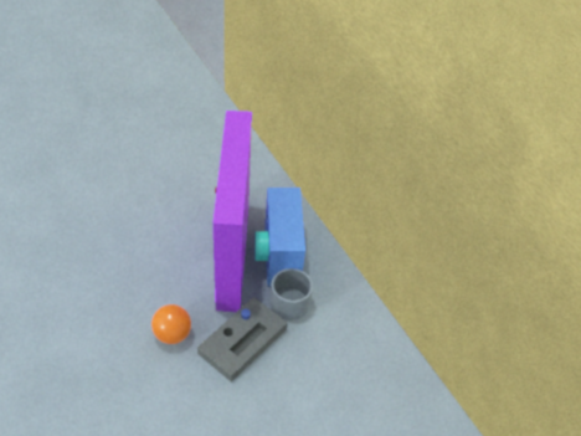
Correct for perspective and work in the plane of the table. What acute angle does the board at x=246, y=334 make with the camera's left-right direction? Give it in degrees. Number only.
50

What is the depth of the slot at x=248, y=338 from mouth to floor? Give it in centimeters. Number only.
1.1

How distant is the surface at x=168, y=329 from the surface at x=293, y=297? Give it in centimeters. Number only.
15.4

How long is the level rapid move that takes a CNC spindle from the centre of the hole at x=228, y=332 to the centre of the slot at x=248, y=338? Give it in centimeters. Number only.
2.3

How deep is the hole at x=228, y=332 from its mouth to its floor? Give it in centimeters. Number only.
1.3

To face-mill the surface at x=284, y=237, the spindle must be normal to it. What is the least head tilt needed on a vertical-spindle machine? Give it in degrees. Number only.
0

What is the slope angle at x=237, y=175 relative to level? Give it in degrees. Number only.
0

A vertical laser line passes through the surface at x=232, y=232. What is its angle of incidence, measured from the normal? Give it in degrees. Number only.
90

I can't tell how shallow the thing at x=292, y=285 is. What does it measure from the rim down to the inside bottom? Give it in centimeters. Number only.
3.4

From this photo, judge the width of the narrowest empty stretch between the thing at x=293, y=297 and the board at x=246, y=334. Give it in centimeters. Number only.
0.6

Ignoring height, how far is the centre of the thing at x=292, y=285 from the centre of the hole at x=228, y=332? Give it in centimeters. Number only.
8.4

